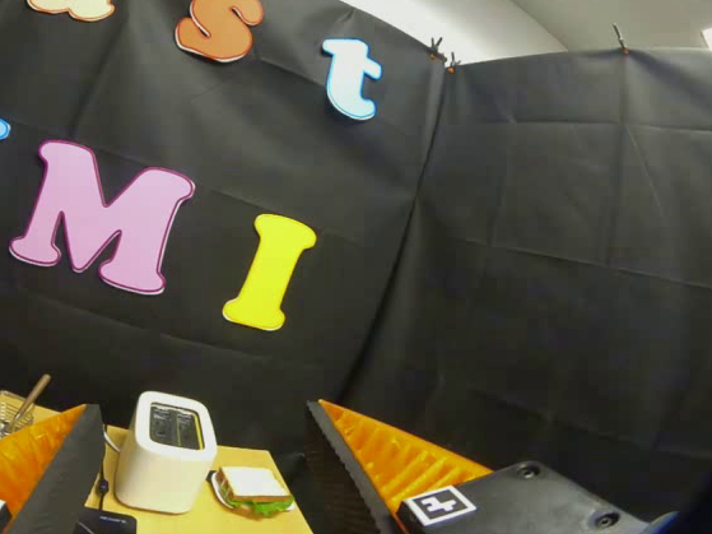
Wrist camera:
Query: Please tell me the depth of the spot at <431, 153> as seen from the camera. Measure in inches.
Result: 47.9 in.
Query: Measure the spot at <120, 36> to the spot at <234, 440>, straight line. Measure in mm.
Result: 1200 mm.
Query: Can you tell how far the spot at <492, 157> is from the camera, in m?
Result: 1.084 m.
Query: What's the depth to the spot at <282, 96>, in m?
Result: 0.923 m.
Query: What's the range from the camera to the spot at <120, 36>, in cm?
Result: 68.9 cm.
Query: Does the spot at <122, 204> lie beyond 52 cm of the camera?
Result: Yes.
